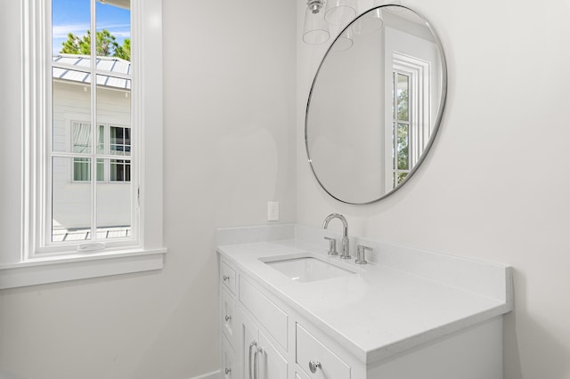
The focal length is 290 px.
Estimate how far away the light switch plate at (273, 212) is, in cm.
193.0
